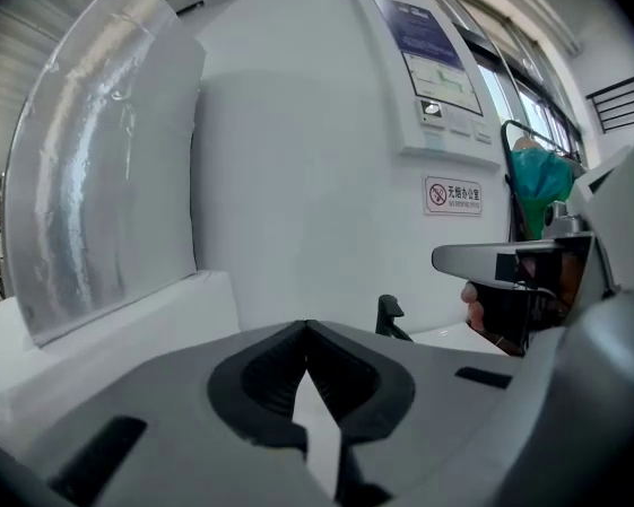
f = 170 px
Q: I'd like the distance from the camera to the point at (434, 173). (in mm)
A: That's 433 millimeters.
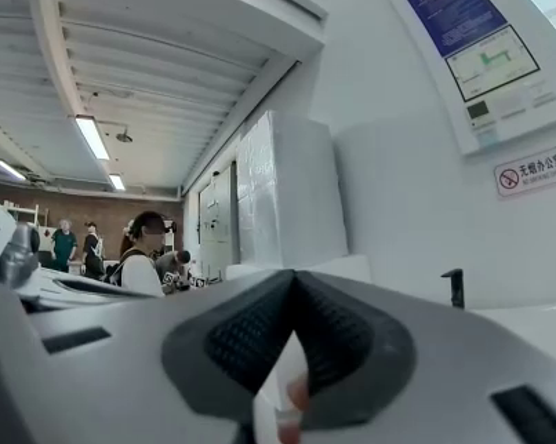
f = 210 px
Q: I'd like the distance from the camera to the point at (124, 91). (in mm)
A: That's 1686 millimeters.
